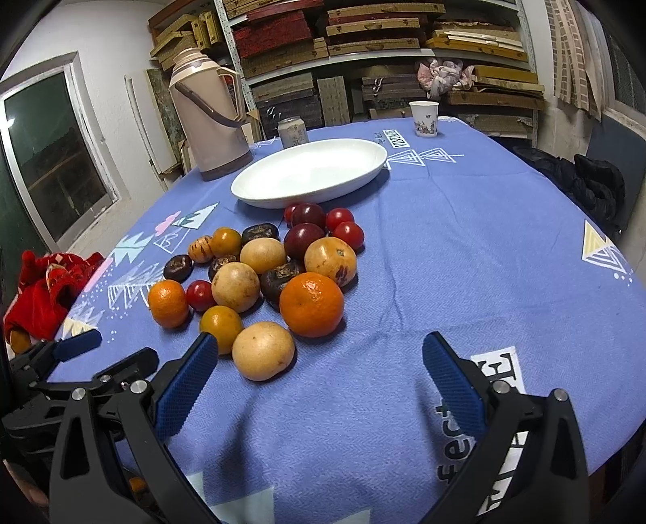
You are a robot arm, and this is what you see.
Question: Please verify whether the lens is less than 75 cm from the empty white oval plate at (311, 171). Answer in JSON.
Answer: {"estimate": true}

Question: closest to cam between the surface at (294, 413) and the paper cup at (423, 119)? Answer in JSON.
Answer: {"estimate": "surface at (294, 413)"}

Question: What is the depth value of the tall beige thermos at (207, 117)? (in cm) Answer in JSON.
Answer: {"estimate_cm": 48.0}

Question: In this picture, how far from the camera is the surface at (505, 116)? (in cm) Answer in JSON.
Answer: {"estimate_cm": 96.9}

